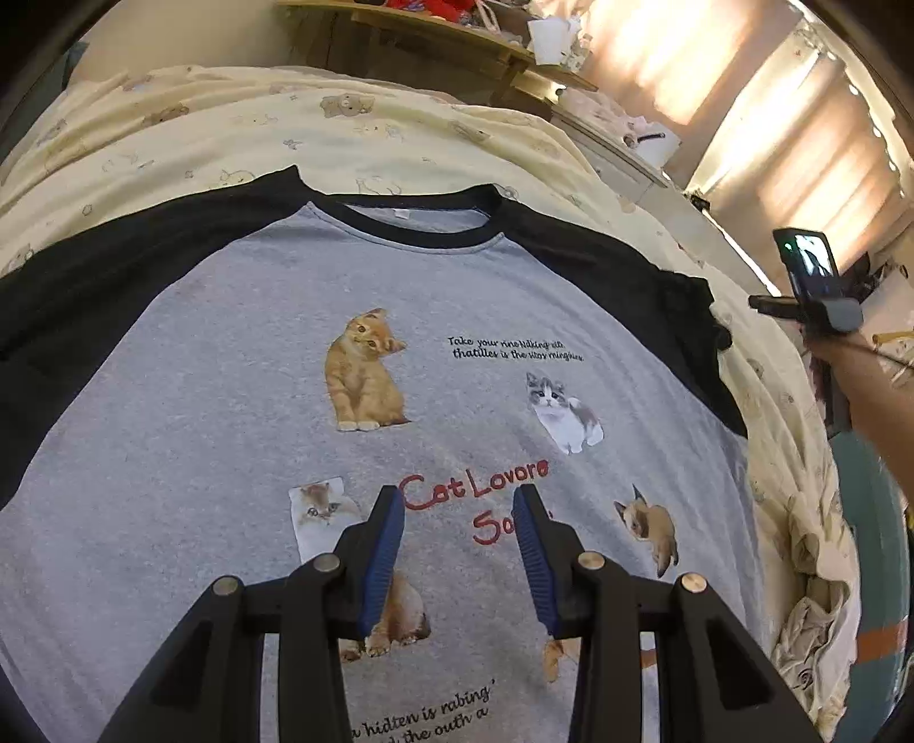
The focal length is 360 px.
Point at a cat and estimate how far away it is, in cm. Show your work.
Location: (569, 422)
Edges: (537, 377), (584, 442)
Size in pixels = √((584 - 537)² + (442 - 377)²) = 80 px
Physical size ≈ 5.3 cm
Distance from the camera = focal length × physical size / size in pixels = 360 × 5.3 / 80 = 23.9 cm
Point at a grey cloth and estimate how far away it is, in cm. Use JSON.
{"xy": [195, 455], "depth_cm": 12.5}
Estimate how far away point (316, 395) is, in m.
0.165
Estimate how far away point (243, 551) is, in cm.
11.7
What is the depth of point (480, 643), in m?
0.136
